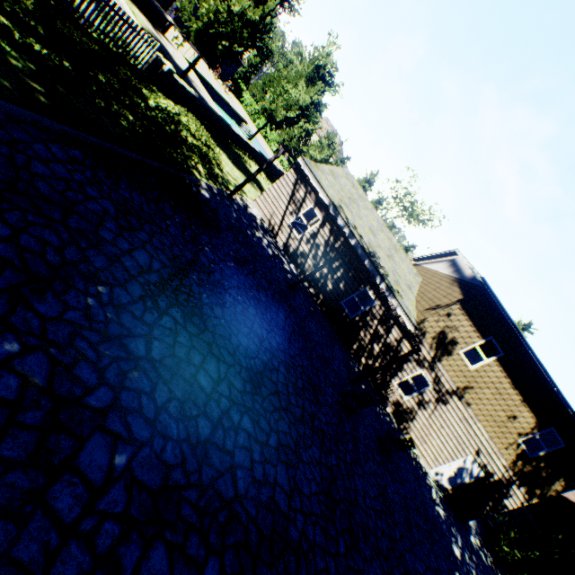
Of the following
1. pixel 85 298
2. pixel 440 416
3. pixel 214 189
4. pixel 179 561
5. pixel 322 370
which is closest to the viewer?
pixel 179 561

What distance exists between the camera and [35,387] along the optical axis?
9.99ft

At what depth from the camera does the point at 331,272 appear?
14.9m

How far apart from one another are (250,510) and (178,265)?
15.8 ft

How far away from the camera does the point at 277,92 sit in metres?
20.3

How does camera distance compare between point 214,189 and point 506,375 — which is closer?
point 214,189

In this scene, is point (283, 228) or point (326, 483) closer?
point (326, 483)

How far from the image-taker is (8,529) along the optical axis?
7.76 ft

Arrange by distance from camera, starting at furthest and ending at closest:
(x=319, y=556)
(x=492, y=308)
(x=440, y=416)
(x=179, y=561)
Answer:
(x=440, y=416) → (x=492, y=308) → (x=319, y=556) → (x=179, y=561)

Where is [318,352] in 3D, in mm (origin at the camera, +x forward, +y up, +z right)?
(11008, -2494, 1187)

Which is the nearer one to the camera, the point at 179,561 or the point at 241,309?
the point at 179,561

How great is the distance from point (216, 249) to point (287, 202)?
7568 mm

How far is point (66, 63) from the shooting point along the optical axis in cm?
728

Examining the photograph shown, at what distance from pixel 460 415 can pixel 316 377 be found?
9.62 metres

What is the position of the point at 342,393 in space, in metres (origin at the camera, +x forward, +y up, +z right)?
(10.76, -3.95, 2.07)

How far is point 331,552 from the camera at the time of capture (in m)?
5.43

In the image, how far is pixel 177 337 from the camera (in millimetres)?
5199

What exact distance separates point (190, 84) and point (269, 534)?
2387 centimetres

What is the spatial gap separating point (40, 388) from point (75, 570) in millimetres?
1708

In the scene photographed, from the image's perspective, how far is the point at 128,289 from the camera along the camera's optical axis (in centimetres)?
487

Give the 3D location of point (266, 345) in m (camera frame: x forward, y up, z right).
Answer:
(7.84, -1.58, -0.58)

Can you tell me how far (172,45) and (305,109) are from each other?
37.0ft

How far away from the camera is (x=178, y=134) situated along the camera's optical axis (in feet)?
37.7
